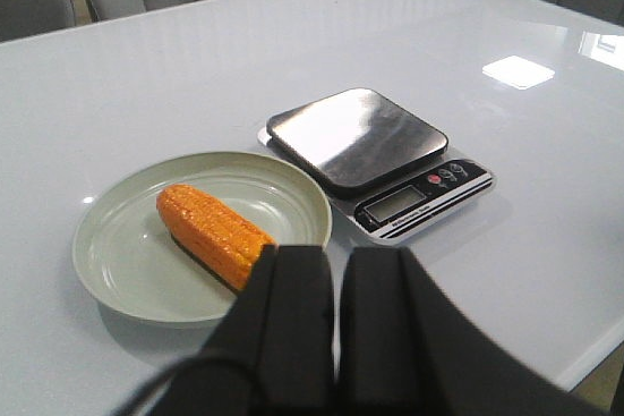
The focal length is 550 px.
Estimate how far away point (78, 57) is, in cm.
76.2
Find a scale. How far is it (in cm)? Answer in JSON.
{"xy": [386, 168], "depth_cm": 49.0}
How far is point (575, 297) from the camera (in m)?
0.423
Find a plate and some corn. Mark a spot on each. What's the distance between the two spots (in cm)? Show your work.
Plate: at (129, 262), depth ≈ 42.8 cm
Corn: at (225, 242), depth ≈ 39.7 cm
Difference in the image plane ≈ 8.2 cm
Depth difference = 42.8 - 39.7 = 3.1 cm
Total distance = √(difference in the image plane² + depth difference²) = √(8.2² + 3.1²) = 8.8 cm
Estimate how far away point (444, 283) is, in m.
0.430
